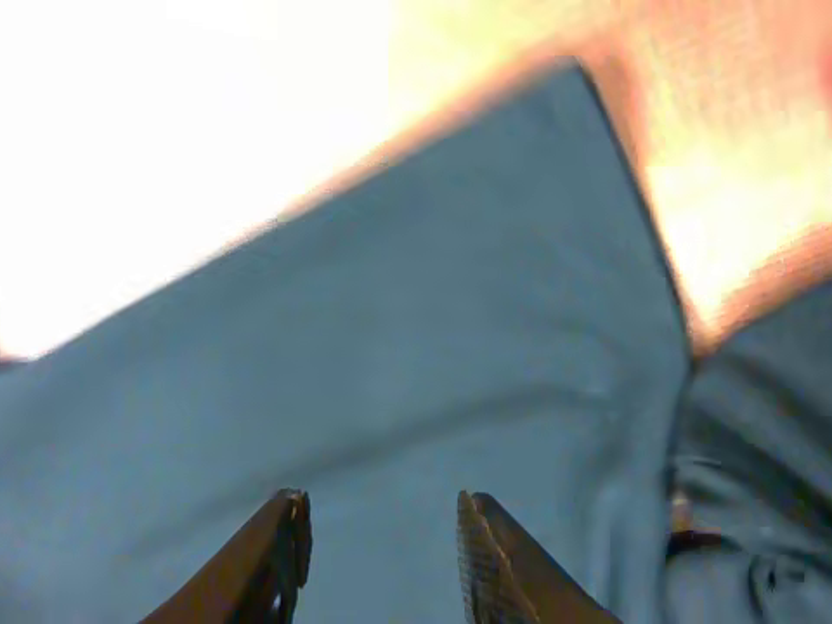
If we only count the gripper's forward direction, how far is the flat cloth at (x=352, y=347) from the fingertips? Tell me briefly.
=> 14.8 cm ahead.
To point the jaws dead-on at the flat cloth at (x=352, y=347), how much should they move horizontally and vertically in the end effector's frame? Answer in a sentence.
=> Shift 1.4 cm left and 4.7 cm down.
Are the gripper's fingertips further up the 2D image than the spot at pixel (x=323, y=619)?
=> Yes.
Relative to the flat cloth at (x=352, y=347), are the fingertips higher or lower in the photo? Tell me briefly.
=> The fingertips are lower in the photo.
